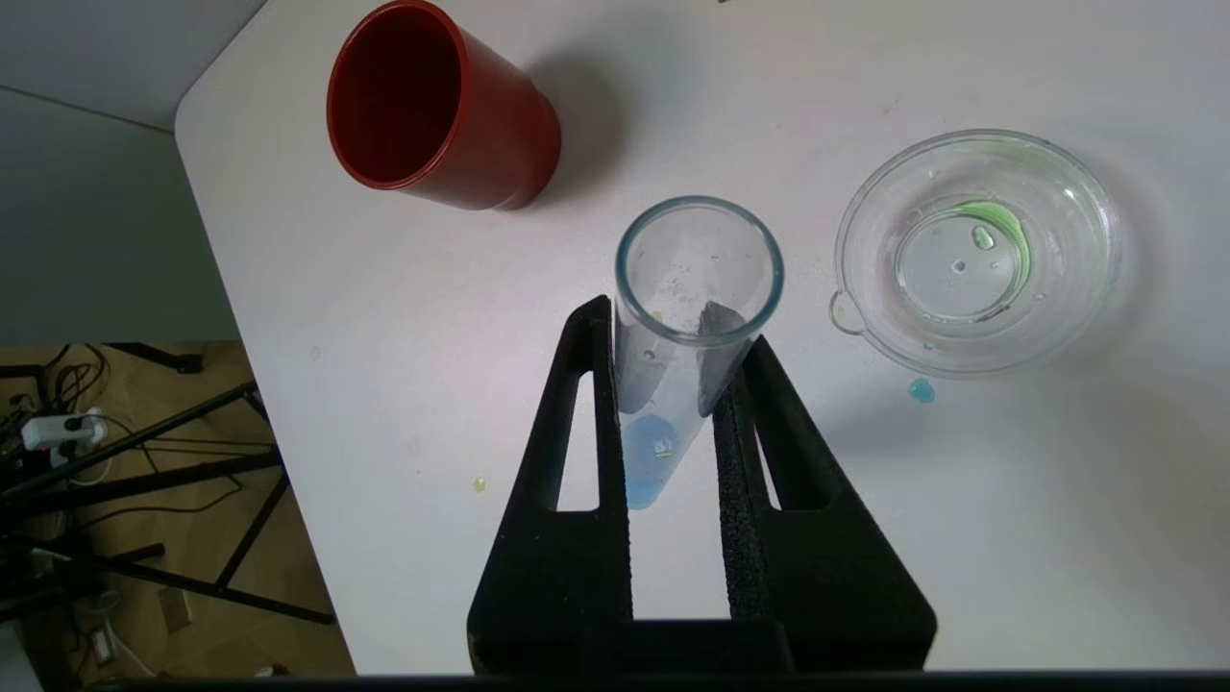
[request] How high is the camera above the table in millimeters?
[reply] 295 mm.
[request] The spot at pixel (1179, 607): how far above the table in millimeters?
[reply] 0 mm.
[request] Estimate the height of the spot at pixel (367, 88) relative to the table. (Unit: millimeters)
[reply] 76 mm.
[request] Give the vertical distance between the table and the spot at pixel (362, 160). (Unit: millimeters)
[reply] 83 mm.
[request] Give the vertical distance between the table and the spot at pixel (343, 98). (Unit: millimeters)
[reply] 87 mm.
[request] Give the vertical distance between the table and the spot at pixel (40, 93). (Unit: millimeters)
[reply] 77 mm.
